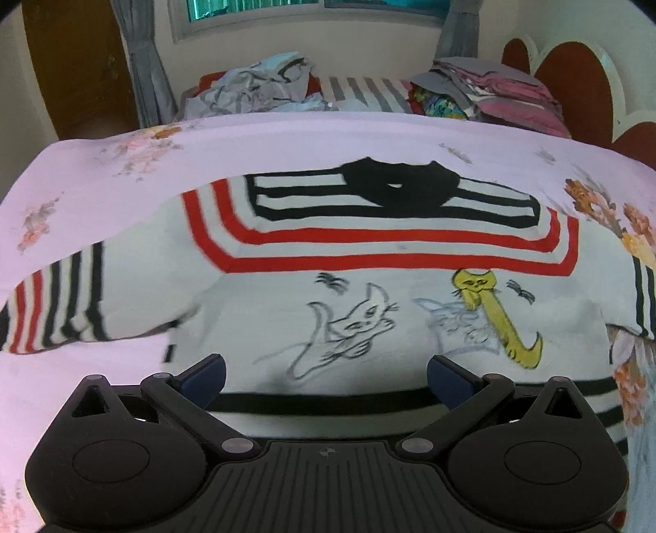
Any idea how far the small white sweater at column 328, row 295 is from the spot at pixel column 342, row 273? I need it in cm. Just the number. Answer: 2.9
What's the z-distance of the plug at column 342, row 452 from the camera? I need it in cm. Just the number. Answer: Can't see any plug
Tell me the distance from the viewpoint to the pink floral sheet at column 122, row 172. I need it in cm. Just the number. Answer: 40.5
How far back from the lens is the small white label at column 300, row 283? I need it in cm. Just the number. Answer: No small white label in view
Which is nearest the camera out of the spot at pixel column 360, row 155 and the spot at pixel column 549, row 143? Answer: spot at pixel column 360, row 155
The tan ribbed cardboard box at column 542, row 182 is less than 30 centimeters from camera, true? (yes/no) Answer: Tan ribbed cardboard box not visible
